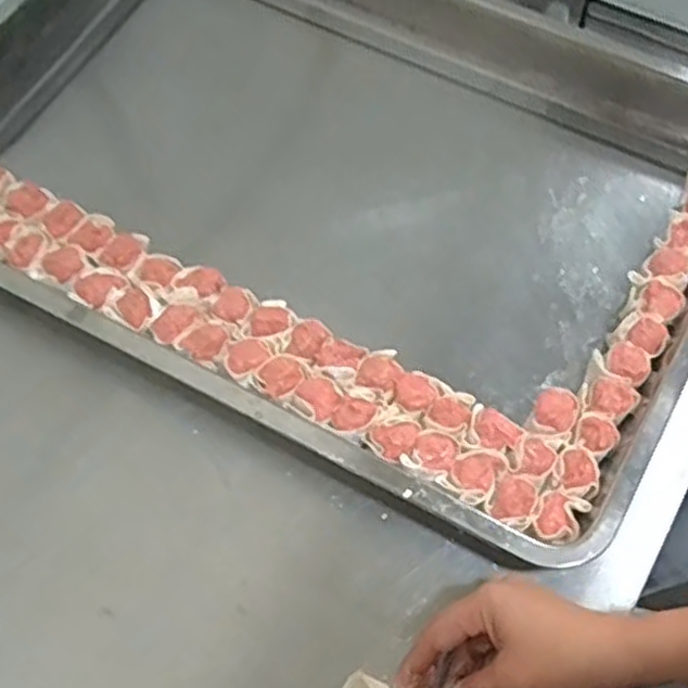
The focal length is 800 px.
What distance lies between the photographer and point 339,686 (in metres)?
0.46

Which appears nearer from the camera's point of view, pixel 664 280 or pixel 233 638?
pixel 233 638

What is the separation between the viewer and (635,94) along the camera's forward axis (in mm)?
634

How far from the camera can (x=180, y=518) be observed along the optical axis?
1.729ft

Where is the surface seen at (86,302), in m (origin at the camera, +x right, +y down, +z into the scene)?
(-0.176, -0.026, 0.576)

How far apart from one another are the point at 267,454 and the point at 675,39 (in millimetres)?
550

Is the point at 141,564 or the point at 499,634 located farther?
the point at 141,564

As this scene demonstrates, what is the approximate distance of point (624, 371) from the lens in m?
0.51

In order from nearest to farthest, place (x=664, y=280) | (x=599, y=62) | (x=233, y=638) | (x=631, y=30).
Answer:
(x=233, y=638) → (x=664, y=280) → (x=599, y=62) → (x=631, y=30)

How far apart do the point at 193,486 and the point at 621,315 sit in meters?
0.32

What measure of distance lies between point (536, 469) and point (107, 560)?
28.4cm

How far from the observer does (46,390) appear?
0.59 metres

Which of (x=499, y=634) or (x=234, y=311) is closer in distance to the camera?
(x=499, y=634)

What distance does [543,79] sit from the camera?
0.66 metres

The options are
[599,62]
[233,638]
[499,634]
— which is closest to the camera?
[499,634]

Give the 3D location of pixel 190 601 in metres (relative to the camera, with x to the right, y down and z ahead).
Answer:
(-0.097, 0.164, 0.499)

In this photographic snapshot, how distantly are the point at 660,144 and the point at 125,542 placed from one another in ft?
1.62

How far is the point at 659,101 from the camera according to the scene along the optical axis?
62.6 centimetres

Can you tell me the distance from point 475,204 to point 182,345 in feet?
0.82

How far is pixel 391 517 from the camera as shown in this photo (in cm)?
51.6

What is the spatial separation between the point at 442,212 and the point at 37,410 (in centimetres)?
33.4

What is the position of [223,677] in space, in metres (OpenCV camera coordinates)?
(-0.074, 0.204, 0.473)

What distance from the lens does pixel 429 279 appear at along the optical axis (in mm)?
613
